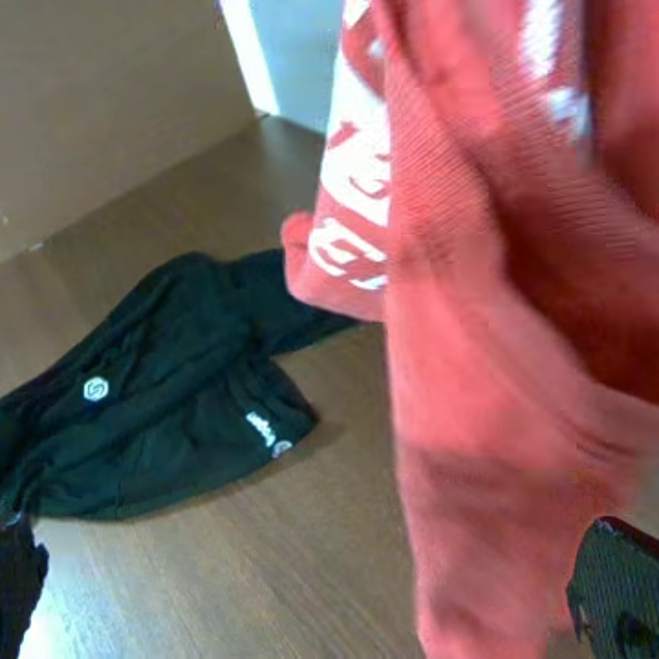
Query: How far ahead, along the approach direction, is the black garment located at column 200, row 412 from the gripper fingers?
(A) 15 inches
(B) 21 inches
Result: A
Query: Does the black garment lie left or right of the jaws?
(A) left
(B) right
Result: A
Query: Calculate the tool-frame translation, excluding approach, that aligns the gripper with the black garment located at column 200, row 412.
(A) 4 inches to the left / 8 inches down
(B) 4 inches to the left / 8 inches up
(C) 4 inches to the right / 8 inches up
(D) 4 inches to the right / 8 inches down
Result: A
